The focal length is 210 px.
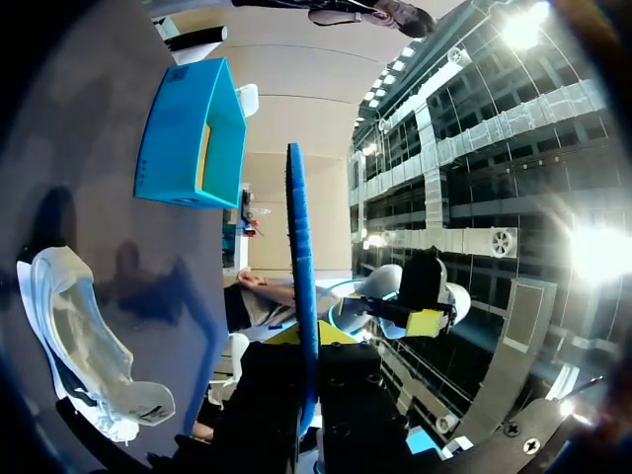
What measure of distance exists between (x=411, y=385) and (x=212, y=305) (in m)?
5.709

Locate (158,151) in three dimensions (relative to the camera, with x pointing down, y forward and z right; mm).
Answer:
(-162, 271, -278)

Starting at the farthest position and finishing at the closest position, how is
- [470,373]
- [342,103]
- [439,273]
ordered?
[470,373]
[342,103]
[439,273]

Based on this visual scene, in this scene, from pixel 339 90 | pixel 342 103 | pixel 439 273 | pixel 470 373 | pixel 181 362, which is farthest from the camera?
pixel 470 373

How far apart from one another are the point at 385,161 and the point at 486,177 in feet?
10.547

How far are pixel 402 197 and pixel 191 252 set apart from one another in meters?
5.373

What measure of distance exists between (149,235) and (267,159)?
7.939ft

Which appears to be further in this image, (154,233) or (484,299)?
(484,299)

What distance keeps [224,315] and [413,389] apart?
5.549m

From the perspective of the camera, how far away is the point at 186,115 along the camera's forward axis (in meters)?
0.271

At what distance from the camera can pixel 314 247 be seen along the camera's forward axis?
7.960 ft

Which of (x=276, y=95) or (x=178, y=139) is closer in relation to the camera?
(x=178, y=139)

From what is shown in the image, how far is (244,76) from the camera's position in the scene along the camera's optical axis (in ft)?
4.940

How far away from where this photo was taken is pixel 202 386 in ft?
1.723

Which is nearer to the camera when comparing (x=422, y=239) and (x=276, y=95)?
(x=276, y=95)

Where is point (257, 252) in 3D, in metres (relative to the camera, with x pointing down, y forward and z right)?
(0.117, 2.319, -0.643)

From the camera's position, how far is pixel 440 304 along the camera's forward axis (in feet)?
0.751

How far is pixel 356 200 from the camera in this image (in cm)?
670.0

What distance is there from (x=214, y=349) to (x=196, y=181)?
2.474ft

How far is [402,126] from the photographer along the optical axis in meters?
4.704

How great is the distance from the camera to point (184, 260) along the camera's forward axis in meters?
0.521

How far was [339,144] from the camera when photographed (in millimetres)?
2502

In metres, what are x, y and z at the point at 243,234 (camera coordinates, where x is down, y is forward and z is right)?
(-0.067, 1.797, -0.629)
